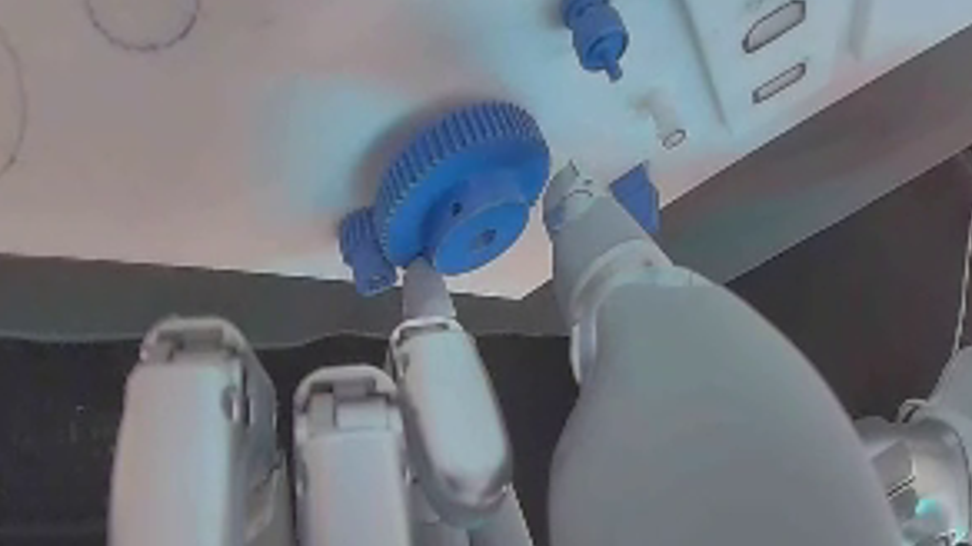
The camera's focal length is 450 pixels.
The z-distance from the camera to the blue toothed wheel at (461, 191) is 129 mm.
From the image, the width of the blue toothed wheel at (461, 191) is estimated at 57 mm.
